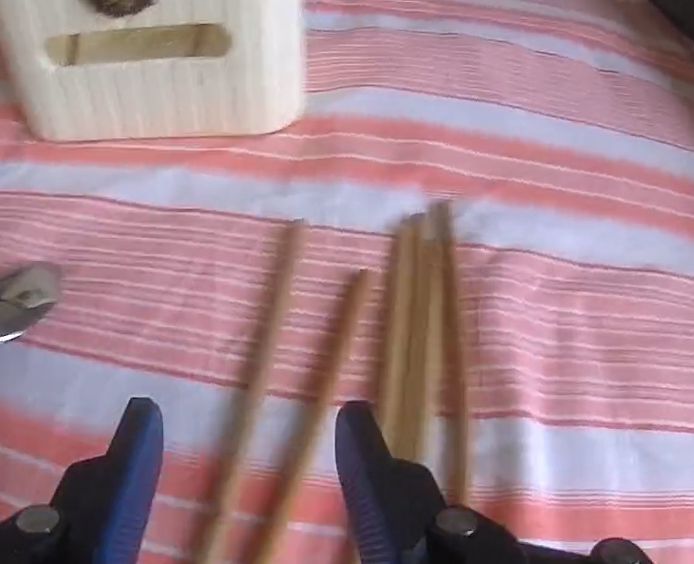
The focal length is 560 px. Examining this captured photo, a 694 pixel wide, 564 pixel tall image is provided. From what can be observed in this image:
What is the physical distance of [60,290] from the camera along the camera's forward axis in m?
0.216

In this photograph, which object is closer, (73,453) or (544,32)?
(73,453)

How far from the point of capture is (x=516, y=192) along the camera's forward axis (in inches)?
10.60

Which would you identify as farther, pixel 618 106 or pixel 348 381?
pixel 618 106

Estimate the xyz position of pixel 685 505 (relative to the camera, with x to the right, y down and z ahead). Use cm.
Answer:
(13.4, 8.4, 17.5)

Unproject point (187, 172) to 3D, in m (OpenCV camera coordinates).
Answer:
(-0.078, -0.054, 0.264)

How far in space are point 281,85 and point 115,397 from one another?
6.75 inches

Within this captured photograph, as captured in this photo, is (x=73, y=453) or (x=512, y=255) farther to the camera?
(x=512, y=255)

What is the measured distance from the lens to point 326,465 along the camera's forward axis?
0.596 feet

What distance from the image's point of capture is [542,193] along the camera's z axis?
0.271 m

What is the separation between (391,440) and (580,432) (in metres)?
0.073

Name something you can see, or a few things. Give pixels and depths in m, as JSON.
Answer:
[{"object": "cream holder", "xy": [168, 36], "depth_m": 0.235}]

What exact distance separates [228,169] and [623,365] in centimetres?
20.4

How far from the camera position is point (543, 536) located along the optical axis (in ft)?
0.551

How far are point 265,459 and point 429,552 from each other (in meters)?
0.118

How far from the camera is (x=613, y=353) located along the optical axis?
217 mm

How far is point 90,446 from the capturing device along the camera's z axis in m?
0.176

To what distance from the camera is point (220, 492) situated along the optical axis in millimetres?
172
